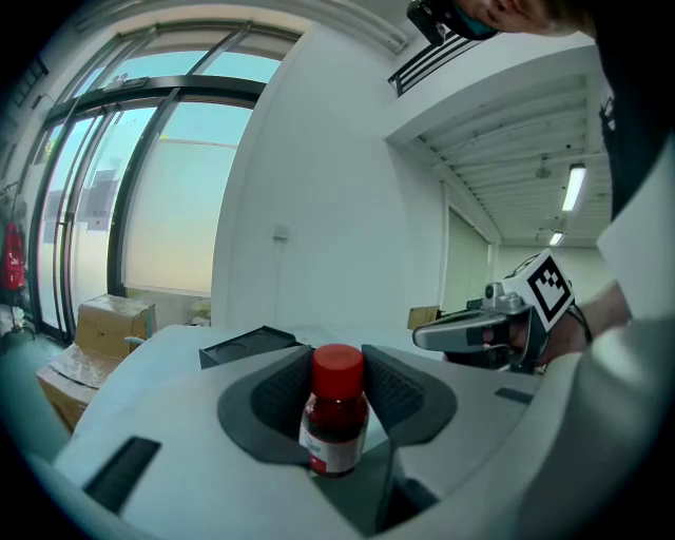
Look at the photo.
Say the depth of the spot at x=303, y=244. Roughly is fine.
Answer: 40 in
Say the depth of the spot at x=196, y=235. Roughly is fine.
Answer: 38 in
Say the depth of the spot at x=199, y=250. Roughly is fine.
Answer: 39 in
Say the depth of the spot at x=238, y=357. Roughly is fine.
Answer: 13 in
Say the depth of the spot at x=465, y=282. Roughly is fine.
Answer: 106 in
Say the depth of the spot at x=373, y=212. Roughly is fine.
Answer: 50 in
